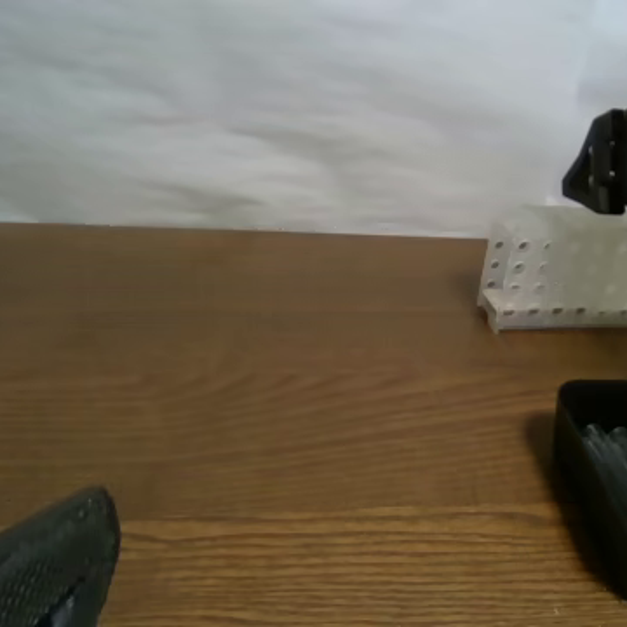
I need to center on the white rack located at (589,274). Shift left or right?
right

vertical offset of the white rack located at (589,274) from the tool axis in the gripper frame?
down: 4.1 inches

